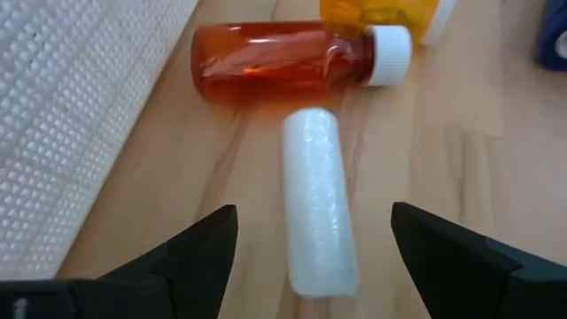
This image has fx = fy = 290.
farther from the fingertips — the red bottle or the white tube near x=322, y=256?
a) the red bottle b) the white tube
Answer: a
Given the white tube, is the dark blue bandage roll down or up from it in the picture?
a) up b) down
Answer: a
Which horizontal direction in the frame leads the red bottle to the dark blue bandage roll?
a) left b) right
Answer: b
